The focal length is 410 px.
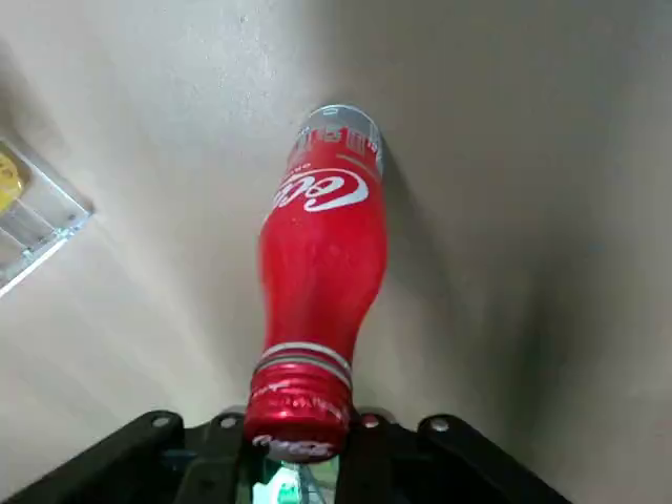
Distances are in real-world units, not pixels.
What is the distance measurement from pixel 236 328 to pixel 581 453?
0.401m

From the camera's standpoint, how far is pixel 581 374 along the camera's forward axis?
363 mm

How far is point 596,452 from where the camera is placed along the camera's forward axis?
0.444 metres

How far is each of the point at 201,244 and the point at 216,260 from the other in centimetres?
1.8

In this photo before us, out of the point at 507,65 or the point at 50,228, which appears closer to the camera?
the point at 507,65

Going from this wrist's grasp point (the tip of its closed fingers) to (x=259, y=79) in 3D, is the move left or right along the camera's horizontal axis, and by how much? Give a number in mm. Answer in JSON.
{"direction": "left", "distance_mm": 35}

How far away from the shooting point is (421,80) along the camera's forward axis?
22.0cm

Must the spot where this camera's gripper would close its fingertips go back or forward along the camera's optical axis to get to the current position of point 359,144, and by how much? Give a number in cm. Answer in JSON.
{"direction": "forward", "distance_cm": 4.0}

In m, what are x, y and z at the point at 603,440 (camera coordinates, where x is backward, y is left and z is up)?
(-0.427, -0.281, -0.193)

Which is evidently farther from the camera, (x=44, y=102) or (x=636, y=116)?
(x=44, y=102)

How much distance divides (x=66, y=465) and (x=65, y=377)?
0.428 m

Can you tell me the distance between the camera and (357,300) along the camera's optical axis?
0.135m

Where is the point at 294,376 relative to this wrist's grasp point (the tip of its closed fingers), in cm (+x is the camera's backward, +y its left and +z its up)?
(5.1, 0.3, 2.0)

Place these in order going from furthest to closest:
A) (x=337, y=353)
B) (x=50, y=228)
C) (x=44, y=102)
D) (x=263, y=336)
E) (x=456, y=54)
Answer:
(x=263, y=336) > (x=50, y=228) > (x=44, y=102) > (x=456, y=54) > (x=337, y=353)

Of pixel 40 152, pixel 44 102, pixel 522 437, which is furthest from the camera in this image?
pixel 522 437

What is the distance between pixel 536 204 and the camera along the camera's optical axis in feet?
0.855

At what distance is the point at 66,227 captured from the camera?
1.001ft

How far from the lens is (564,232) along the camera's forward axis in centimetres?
27.2

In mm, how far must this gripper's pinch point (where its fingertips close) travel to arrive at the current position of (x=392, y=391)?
268

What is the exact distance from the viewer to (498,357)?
14.11 inches

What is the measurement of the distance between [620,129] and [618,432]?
1.113 ft

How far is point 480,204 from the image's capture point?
0.264m

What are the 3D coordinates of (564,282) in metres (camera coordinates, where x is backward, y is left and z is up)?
(-0.299, -0.167, -0.018)

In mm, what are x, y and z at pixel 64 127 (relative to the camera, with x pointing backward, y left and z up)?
(-255, 173, 82)

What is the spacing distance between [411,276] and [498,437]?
0.839ft

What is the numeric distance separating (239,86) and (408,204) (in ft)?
0.412
